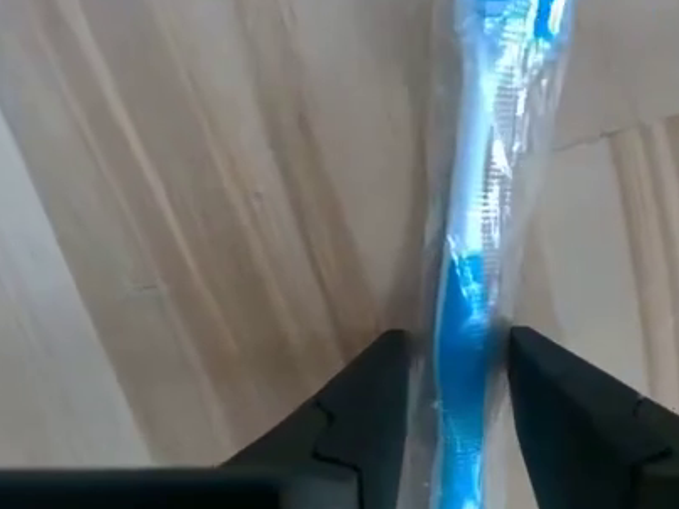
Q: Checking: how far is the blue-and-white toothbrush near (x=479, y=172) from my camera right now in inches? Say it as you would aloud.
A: three inches
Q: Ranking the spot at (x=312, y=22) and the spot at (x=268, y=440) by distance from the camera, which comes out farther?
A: the spot at (x=312, y=22)
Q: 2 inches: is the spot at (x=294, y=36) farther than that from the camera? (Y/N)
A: Y
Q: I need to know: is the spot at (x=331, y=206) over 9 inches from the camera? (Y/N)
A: N
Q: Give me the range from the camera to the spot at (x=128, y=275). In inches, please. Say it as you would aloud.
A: four inches
